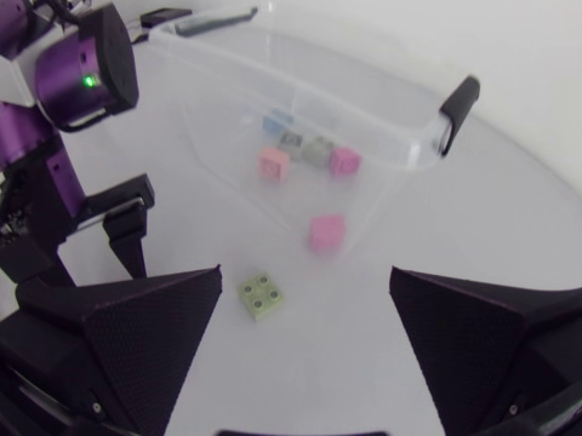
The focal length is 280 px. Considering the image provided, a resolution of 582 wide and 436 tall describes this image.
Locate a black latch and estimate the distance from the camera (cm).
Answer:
[458, 99], 13.6 cm

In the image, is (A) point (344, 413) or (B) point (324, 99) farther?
(A) point (344, 413)

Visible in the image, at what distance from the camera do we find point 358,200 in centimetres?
18.9

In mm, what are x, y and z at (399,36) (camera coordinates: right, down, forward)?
(238, -406, 486)

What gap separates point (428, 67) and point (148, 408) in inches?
12.23

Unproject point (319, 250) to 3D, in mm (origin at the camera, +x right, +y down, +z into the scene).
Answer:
(29, 33, 278)

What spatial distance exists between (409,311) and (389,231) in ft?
0.733

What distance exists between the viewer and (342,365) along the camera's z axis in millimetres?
213

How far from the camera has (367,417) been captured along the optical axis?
184 millimetres

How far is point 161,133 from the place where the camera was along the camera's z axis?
38.0cm

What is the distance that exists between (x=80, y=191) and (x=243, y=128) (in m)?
0.144

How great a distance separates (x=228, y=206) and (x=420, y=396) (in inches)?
11.03

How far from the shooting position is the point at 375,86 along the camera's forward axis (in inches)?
10.57

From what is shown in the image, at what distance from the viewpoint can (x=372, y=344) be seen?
22.5cm

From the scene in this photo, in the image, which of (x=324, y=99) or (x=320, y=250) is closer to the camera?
(x=324, y=99)

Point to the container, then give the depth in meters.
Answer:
[295,90], 0.133 meters

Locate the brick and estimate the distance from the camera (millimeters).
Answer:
[260,294], 230 millimeters

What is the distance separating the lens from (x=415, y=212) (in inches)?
12.43

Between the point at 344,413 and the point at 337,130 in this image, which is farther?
the point at 344,413

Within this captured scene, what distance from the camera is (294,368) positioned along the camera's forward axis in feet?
0.693
